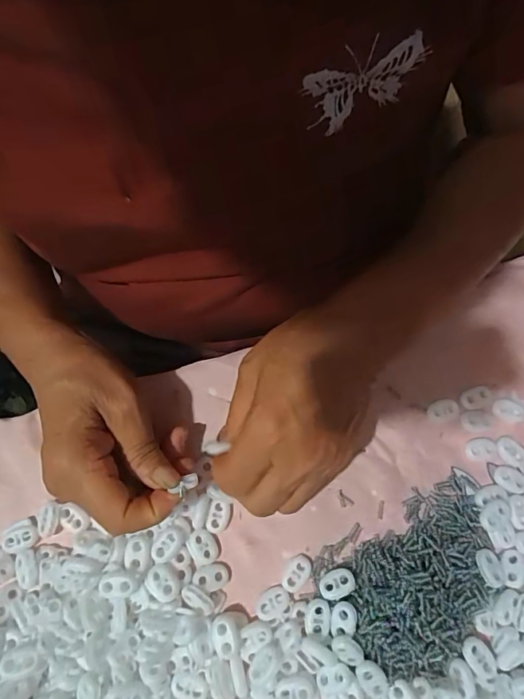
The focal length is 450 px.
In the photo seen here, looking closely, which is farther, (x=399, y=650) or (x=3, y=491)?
(x=3, y=491)

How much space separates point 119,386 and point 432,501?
21.9cm

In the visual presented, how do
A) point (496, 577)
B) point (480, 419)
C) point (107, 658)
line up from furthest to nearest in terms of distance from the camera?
point (480, 419)
point (496, 577)
point (107, 658)

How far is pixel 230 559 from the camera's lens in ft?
0.951

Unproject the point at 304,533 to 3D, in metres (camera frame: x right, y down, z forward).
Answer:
(0.028, 0.123, 0.298)

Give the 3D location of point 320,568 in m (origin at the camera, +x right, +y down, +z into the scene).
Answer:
(0.038, 0.142, 0.289)

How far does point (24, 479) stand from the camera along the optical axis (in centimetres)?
30.5

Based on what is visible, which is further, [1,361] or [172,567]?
[1,361]

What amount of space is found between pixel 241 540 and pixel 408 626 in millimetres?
111

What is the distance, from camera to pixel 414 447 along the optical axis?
314 millimetres

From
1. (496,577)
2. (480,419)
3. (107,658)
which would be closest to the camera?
(107,658)

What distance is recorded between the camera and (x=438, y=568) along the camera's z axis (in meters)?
0.278

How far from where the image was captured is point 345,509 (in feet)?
0.989

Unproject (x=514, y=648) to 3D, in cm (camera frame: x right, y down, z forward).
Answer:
(15.2, 18.0, 26.8)

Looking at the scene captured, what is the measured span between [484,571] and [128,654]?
0.223 metres

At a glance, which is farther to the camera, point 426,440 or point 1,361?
point 1,361

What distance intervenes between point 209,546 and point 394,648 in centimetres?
12.5

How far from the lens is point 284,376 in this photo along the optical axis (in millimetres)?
239

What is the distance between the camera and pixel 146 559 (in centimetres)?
28.0

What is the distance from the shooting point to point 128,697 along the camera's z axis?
252 mm

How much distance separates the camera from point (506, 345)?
333 mm

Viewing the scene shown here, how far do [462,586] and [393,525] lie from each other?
5.2cm

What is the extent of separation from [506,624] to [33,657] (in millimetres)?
279
